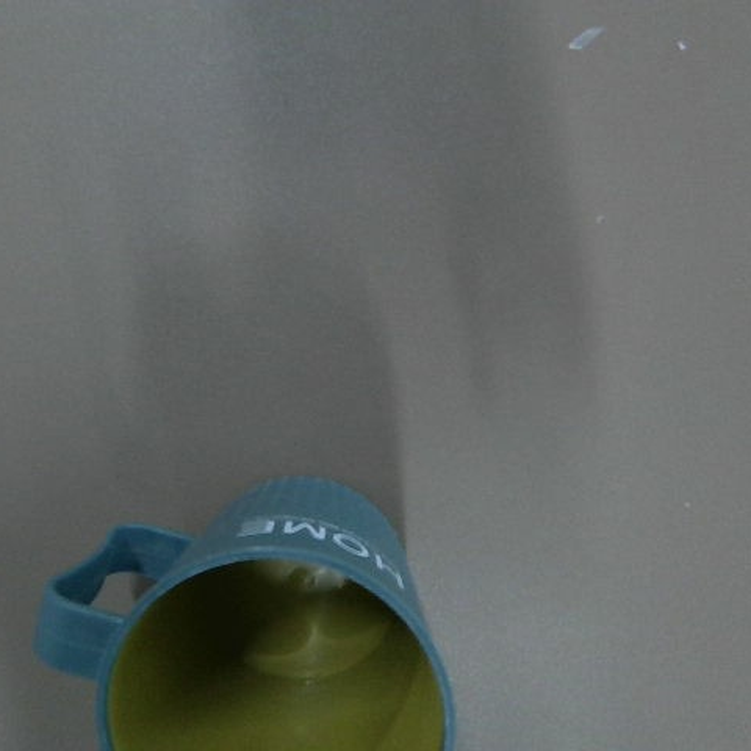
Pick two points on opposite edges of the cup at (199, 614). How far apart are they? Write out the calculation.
Real size ≈ 9.4 cm
Opposite edges: (39, 614), (420, 614)
Apparent size = 420 − 39 = 381 px
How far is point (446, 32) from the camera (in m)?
0.246
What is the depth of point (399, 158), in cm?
24.9
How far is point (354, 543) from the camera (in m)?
0.184
